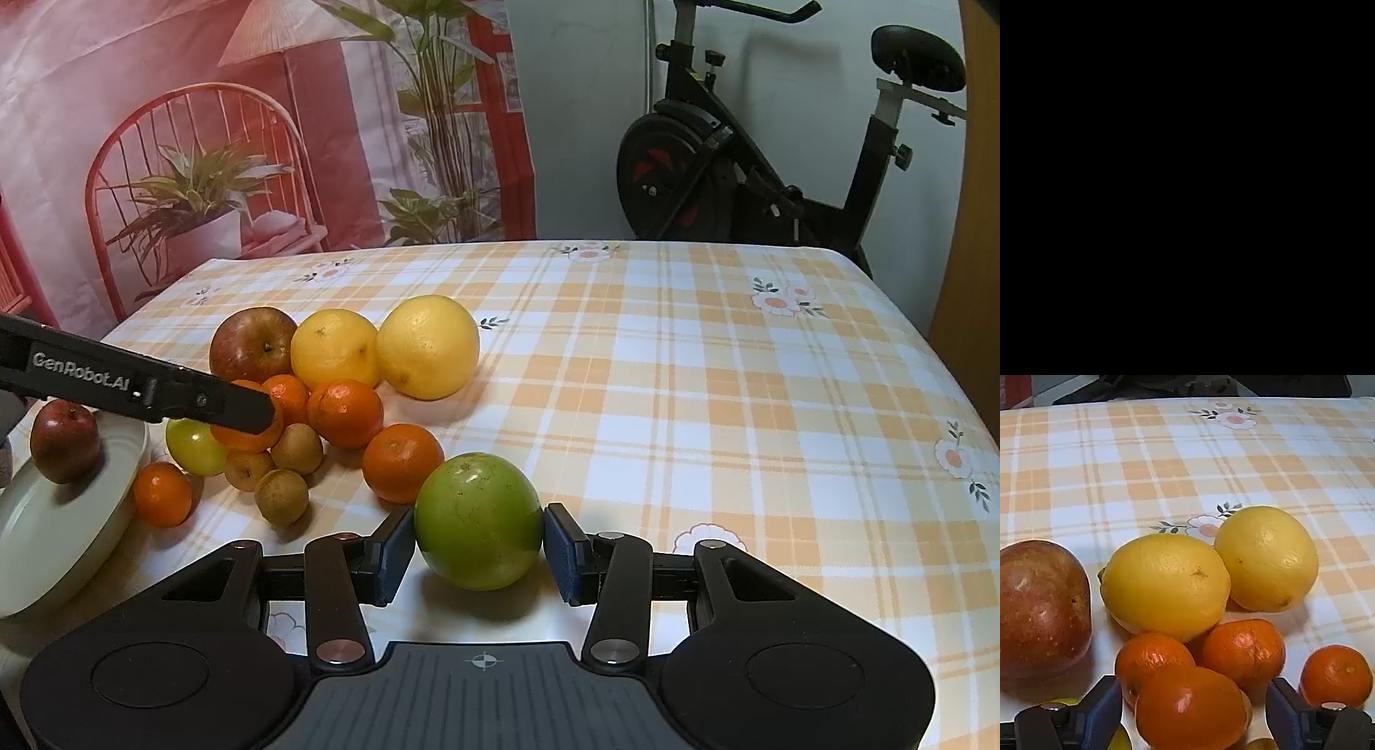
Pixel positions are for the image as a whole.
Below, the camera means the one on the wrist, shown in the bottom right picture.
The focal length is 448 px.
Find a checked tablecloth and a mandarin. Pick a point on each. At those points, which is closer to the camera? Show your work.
Checked tablecloth: pixel (1261, 463), depth ≈ 36.1 cm
Mandarin: pixel (1192, 711), depth ≈ 15.5 cm
Compare the depths: 15.5 < 36.1
Closer: mandarin
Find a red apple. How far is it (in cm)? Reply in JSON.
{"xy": [1025, 609], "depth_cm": 17.7}
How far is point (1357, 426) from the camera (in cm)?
44.3
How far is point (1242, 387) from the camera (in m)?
1.347
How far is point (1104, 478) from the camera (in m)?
0.321
